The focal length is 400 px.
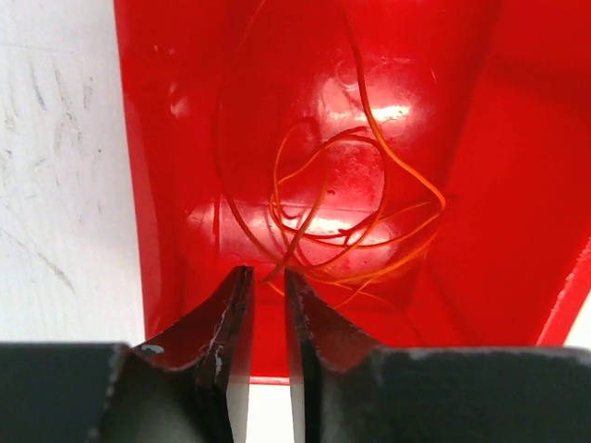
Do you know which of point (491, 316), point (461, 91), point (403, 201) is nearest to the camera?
point (491, 316)

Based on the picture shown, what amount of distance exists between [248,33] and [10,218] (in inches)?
5.48

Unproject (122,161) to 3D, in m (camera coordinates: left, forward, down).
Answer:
(0.075, 0.169, -0.026)

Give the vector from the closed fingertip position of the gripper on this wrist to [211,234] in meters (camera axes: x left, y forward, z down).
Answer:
(0.028, 0.031, -0.014)

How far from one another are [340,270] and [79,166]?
0.126 meters

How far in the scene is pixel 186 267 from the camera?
0.573 feet

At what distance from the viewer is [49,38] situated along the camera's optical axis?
0.479 feet

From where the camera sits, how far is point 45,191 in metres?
0.174

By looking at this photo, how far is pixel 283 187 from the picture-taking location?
171 mm

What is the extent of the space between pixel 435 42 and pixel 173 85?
9.8 cm

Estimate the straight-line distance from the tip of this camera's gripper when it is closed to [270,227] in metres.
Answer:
0.035

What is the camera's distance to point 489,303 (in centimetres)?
13.3

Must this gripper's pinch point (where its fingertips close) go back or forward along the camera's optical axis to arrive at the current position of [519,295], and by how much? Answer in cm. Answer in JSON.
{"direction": "back", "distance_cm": 2.9}

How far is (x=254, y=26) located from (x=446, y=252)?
113 millimetres

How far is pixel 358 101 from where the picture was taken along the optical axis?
15.6 cm

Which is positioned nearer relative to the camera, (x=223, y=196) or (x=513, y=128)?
(x=513, y=128)

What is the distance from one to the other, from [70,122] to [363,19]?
12.2 centimetres

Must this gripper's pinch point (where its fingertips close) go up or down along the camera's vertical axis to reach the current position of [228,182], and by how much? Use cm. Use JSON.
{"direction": "up", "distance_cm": 3.6}

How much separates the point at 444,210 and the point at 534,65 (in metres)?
0.061

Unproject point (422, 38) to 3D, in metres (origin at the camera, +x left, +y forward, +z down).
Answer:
(-0.046, 0.147, -0.066)

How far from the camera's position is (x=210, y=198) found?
0.172 meters

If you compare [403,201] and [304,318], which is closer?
[304,318]

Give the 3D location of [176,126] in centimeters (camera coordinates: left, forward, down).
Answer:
(4.7, 15.6, -3.7)

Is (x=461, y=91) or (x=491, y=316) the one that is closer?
(x=491, y=316)

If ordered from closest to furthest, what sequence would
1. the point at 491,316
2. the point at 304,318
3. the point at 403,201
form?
the point at 304,318 → the point at 491,316 → the point at 403,201

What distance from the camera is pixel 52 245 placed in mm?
187

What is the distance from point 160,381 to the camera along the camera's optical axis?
1.67 inches
